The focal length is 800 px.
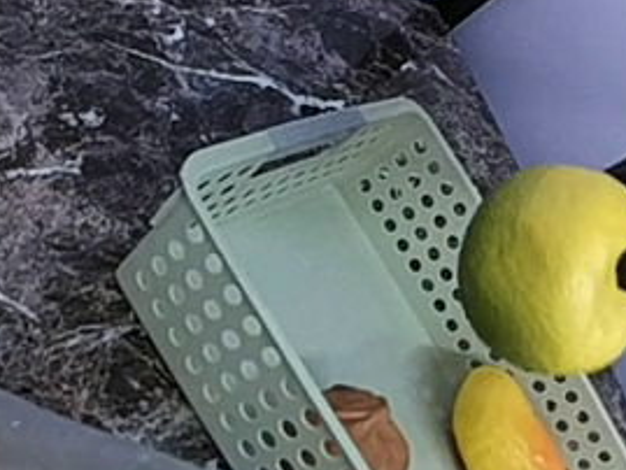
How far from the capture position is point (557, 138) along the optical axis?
794 mm

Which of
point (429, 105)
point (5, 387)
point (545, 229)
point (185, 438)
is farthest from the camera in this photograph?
point (429, 105)

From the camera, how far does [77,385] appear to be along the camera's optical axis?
0.333 metres

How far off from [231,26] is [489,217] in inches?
12.90

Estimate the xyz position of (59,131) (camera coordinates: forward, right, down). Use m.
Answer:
(0.395, -0.130, -0.054)

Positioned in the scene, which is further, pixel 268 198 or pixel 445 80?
pixel 445 80

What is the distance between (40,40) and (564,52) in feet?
1.822

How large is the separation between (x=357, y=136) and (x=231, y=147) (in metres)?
0.112

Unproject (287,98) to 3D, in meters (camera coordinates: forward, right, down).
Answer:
(0.539, -0.017, -0.092)

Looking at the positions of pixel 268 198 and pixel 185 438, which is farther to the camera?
pixel 268 198

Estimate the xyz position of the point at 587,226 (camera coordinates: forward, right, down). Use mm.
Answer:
(247, 88, -4)

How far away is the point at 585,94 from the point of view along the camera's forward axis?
772 mm

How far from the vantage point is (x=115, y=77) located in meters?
0.440

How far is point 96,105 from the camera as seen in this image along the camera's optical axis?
421 mm

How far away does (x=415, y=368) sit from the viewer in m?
0.483

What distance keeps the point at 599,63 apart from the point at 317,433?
588mm

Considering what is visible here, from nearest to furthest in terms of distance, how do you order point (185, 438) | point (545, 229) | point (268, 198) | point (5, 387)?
point (545, 229)
point (5, 387)
point (185, 438)
point (268, 198)

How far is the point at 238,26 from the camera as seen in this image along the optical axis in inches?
21.42

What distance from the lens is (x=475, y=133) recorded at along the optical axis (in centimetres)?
71.2

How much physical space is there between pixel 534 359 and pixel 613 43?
0.593 m

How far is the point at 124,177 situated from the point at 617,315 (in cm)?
26.2

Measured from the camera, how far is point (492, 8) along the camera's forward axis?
0.839 metres

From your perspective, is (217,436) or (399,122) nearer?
(217,436)
